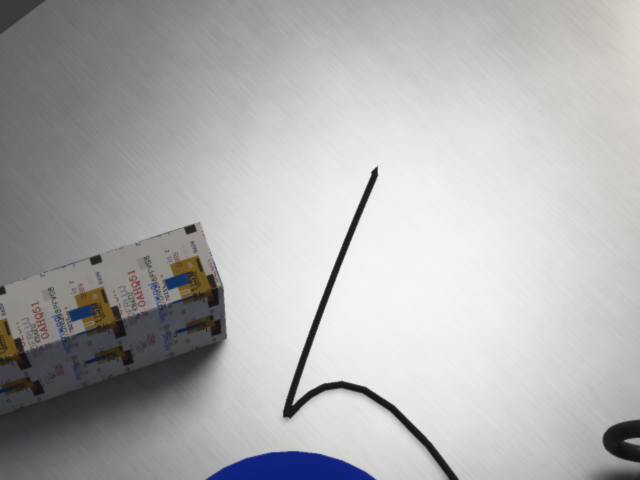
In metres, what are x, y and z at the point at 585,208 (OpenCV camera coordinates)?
(0.166, -0.020, 0.956)

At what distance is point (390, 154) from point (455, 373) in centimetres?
14.7

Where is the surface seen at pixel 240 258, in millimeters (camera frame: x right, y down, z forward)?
(-49, 11, 936)

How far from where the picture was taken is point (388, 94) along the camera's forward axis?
979 mm

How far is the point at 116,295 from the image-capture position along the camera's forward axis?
82.3 centimetres

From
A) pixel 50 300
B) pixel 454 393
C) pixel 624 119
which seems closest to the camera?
pixel 50 300

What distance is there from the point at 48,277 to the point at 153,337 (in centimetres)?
7.4

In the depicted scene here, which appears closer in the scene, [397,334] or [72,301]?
[72,301]

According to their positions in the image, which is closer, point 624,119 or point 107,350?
point 107,350

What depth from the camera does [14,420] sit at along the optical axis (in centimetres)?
89.5

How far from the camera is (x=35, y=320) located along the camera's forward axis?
2.679 feet

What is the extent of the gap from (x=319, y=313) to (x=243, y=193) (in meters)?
0.09

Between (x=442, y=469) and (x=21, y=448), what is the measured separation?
0.803 feet

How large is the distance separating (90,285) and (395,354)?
0.649 ft

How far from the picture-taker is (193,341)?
2.946 feet

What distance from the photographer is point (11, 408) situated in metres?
0.89

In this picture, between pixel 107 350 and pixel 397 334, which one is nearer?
pixel 107 350

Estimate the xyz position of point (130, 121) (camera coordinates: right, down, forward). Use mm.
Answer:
(-119, -75, 966)

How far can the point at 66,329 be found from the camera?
815 mm

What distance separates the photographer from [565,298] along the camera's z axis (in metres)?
0.94

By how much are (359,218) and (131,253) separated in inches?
6.71

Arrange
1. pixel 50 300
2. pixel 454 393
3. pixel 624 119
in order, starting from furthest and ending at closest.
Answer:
pixel 624 119
pixel 454 393
pixel 50 300

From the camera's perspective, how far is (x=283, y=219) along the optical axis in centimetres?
94.6
